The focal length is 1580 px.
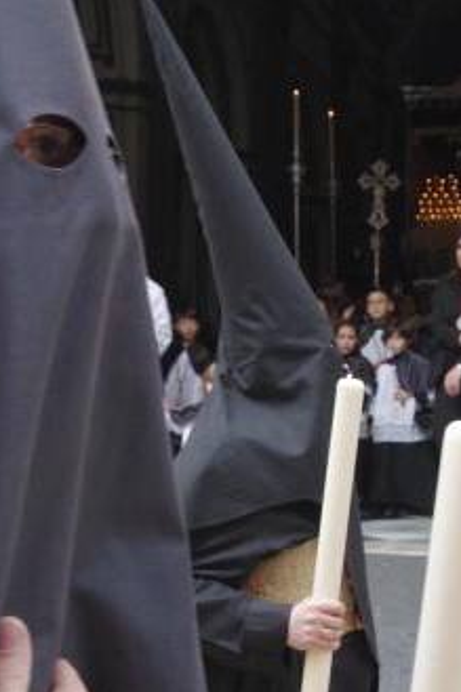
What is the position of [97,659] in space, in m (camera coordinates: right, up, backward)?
(-0.10, -0.24, -1.22)

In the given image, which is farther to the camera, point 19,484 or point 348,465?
point 348,465

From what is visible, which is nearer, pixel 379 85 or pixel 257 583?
pixel 257 583

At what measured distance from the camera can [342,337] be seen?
10890 mm

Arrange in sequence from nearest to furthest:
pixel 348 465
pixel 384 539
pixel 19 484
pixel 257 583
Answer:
pixel 19 484
pixel 348 465
pixel 257 583
pixel 384 539

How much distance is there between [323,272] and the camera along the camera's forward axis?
63.8 feet

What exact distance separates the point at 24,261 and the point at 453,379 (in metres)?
8.42

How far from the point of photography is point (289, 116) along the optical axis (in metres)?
18.6

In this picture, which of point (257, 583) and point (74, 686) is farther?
point (257, 583)

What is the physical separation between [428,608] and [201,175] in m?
2.28

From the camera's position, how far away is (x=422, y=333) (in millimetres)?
11945

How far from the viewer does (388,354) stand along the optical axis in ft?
35.8

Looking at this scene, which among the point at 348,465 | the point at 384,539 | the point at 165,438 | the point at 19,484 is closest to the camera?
the point at 19,484

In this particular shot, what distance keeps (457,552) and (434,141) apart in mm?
21624

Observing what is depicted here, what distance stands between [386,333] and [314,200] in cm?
898

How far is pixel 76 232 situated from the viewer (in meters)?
1.09

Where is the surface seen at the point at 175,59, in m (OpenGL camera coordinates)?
(-0.11, 0.57, -3.19)

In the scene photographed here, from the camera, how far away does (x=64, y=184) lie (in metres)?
1.09

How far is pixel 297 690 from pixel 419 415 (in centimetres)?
691

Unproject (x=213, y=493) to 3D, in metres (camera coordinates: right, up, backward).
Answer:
(-0.04, -0.33, -3.50)

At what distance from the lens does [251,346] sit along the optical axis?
11.7 ft

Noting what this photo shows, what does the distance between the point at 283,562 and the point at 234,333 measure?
526mm

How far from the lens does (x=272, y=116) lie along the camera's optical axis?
698 inches
